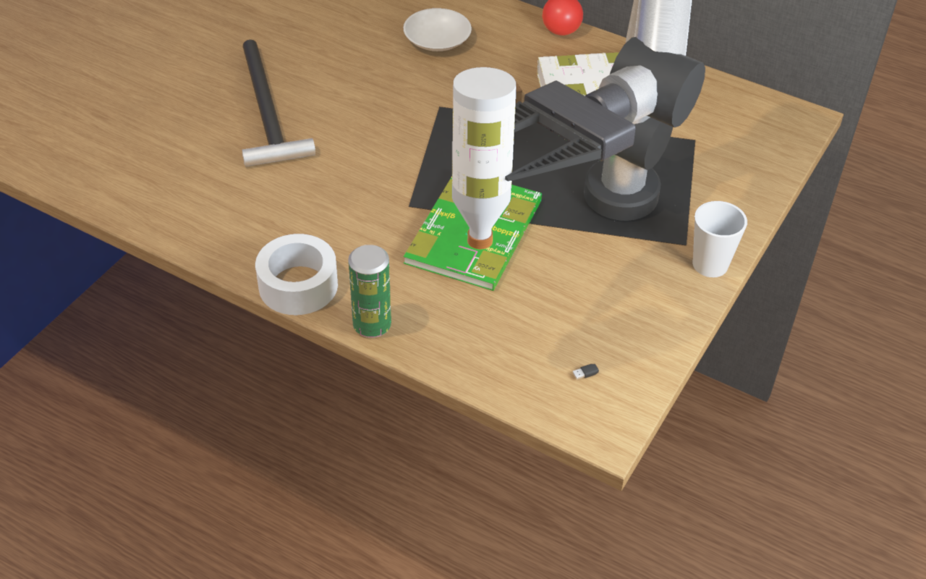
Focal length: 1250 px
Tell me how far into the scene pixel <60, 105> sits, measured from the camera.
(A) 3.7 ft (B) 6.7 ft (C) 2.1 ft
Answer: (B)
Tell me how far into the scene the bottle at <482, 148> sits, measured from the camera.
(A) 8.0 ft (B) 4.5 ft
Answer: (B)
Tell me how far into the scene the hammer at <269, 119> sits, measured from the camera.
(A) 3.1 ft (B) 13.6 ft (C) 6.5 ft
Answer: (C)
